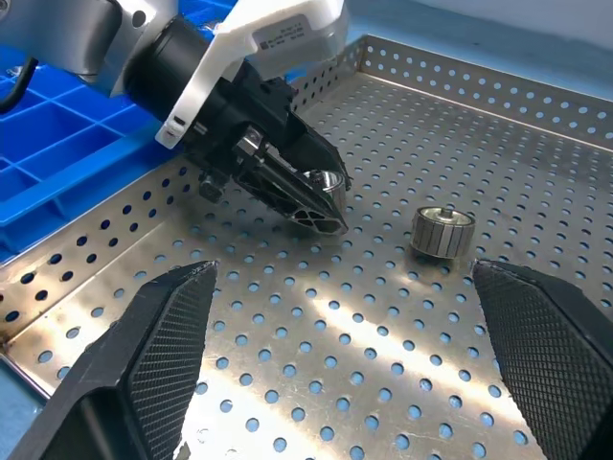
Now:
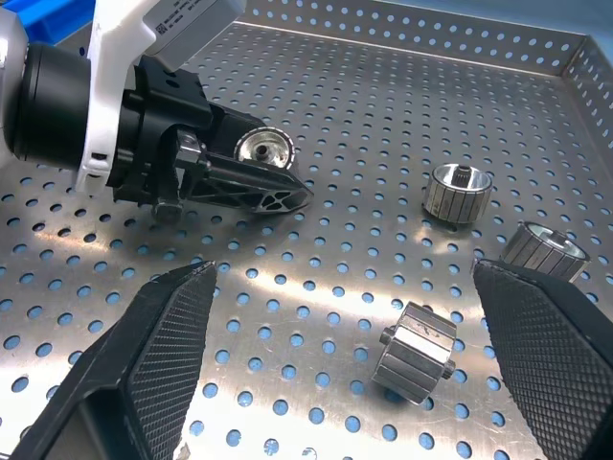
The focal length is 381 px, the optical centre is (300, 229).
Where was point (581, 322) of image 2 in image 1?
on the gripper
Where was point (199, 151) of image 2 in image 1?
moved
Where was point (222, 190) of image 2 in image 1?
moved
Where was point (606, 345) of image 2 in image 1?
on the gripper
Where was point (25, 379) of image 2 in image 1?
hidden
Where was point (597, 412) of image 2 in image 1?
on the gripper
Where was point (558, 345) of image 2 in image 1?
on the gripper
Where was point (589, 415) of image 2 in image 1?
on the gripper
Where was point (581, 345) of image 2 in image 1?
on the gripper
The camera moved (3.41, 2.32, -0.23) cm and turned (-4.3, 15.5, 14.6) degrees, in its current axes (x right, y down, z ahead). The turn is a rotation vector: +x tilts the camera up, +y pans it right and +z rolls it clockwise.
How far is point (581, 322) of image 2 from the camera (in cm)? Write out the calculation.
Match in image 1: it moves with the camera, so can't triangulate
Estimated depth: about 6.7 cm
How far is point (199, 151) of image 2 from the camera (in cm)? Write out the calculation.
Match in image 1: it moved, so can't triangulate
Estimated depth: about 18.4 cm
